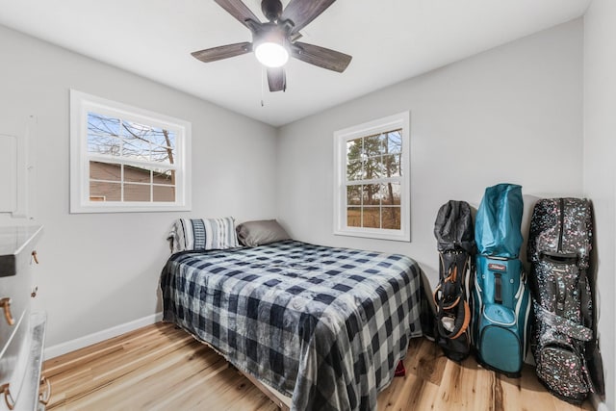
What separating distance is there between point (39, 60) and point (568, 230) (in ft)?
12.7

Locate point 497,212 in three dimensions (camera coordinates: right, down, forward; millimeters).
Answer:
(1366, 49, 1714)

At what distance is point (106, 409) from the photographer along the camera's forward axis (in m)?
1.38

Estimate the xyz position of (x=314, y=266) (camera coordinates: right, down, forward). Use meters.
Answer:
(0.05, 0.53, 2.06)

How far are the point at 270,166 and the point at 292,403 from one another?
3.02m

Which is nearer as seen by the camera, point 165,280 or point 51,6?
point 51,6

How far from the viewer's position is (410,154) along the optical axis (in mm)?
2375

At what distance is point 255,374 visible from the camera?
4.67 feet

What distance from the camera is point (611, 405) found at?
118 cm

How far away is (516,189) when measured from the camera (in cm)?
166

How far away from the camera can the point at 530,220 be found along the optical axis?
1743 millimetres

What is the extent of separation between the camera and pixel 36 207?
1.77 metres

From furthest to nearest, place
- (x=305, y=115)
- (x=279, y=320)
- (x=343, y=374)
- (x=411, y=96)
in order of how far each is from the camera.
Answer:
(x=305, y=115), (x=411, y=96), (x=279, y=320), (x=343, y=374)

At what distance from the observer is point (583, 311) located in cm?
141

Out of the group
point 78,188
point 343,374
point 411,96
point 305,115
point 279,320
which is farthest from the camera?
point 305,115

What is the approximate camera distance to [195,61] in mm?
2090

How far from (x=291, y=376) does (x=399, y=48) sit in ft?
8.00

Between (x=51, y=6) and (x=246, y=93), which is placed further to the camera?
(x=246, y=93)

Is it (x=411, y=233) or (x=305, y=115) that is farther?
(x=305, y=115)

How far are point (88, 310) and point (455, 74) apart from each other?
3.79m

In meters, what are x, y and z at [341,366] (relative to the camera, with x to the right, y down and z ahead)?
(0.16, 0.76, 1.12)

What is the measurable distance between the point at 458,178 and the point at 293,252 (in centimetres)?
177

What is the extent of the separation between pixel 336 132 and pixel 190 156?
176 centimetres
